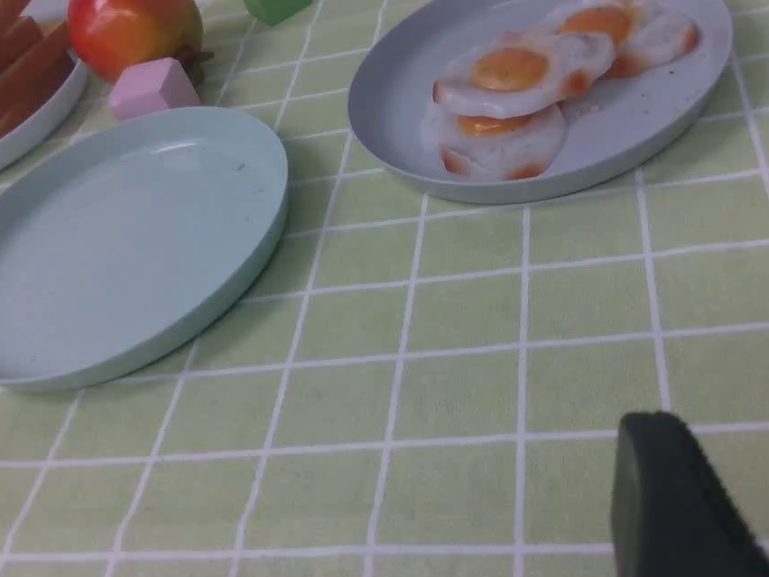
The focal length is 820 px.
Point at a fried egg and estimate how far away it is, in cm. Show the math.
Pixel: (517, 81)
Edges: (433, 91), (615, 53)
Size in pixels = sqrt((615 - 433)^2 + (91 - 53)^2) = 186 px
Actual size ≈ 8.7 cm
Distance = focal length * actual size / size in pixels = 820 * 8.7 / 186 = 38.4 cm
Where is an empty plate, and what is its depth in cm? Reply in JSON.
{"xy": [106, 253], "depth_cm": 41.8}
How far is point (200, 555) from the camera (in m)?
0.281
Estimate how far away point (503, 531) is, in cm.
25.5
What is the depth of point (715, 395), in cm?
26.7
